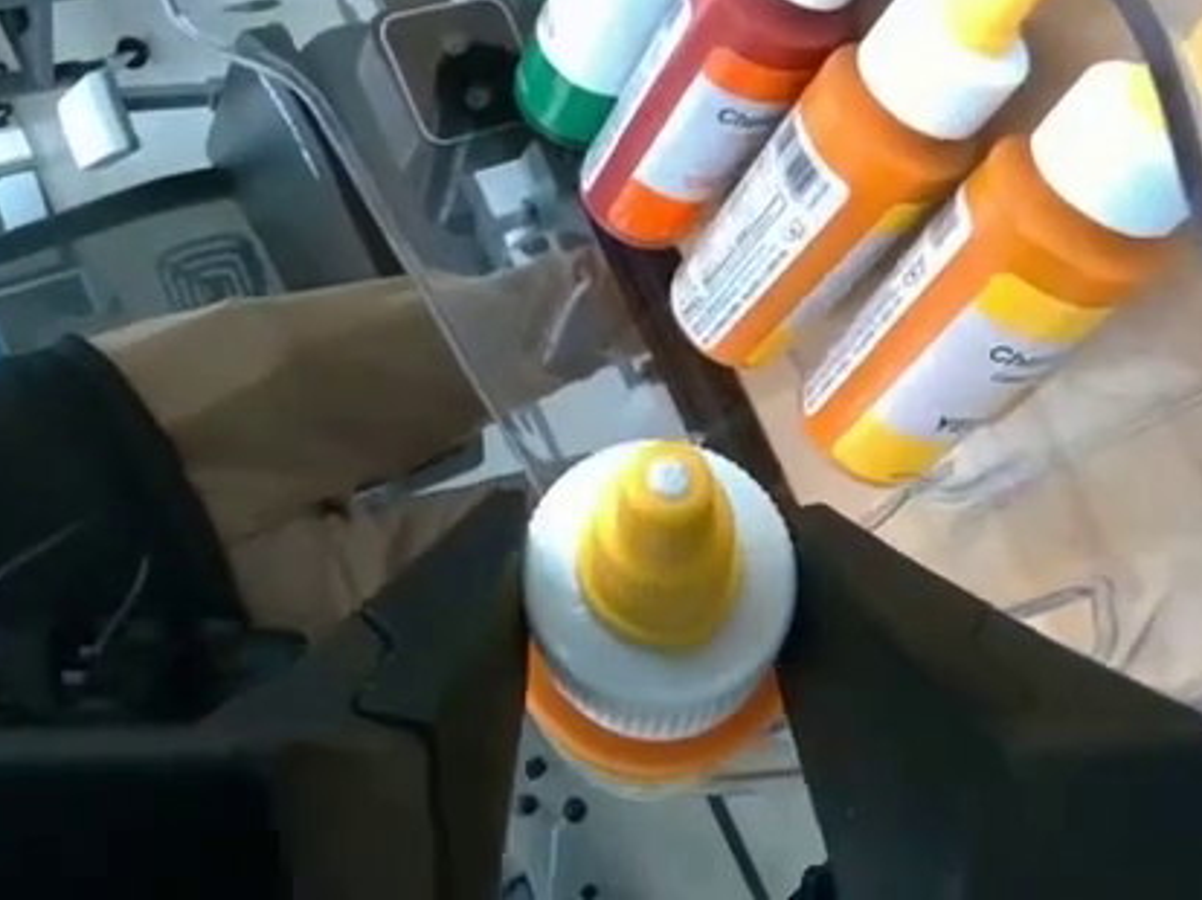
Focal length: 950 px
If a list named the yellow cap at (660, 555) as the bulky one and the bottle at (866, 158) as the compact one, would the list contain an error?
Yes
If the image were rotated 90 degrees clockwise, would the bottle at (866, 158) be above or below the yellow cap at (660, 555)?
Below
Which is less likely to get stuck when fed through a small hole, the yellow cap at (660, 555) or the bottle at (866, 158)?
The yellow cap
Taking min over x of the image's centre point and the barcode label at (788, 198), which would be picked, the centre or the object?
The centre
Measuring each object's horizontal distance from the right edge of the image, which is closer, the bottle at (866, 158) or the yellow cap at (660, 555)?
The bottle
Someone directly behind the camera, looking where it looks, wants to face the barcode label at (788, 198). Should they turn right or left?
Right
